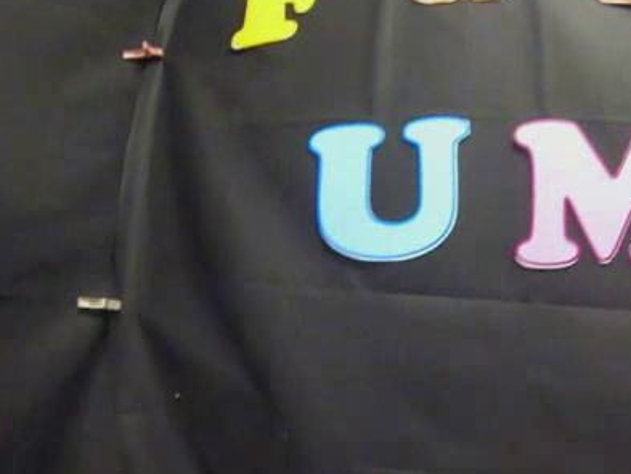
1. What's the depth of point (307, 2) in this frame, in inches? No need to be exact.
49
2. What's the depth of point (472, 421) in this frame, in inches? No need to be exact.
33
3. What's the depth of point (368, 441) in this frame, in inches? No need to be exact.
36
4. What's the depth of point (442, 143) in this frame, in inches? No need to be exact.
39
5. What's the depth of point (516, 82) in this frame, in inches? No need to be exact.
38
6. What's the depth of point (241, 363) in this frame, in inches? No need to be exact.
43
